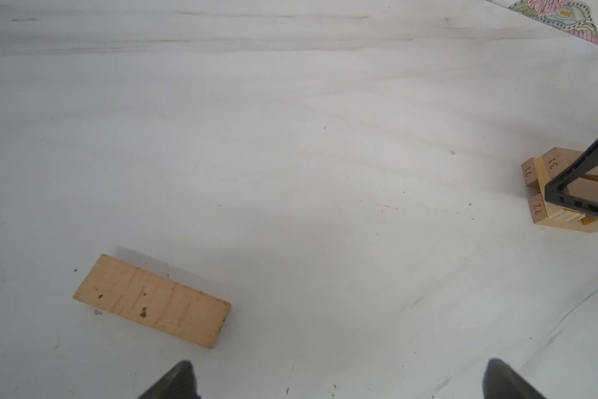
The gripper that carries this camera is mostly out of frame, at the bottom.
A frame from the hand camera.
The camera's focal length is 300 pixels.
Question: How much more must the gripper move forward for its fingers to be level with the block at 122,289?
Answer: 6.7 centimetres

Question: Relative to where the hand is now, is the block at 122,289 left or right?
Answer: left

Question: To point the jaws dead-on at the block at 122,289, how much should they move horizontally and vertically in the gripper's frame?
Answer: 11.9 centimetres left, 2.2 centimetres down

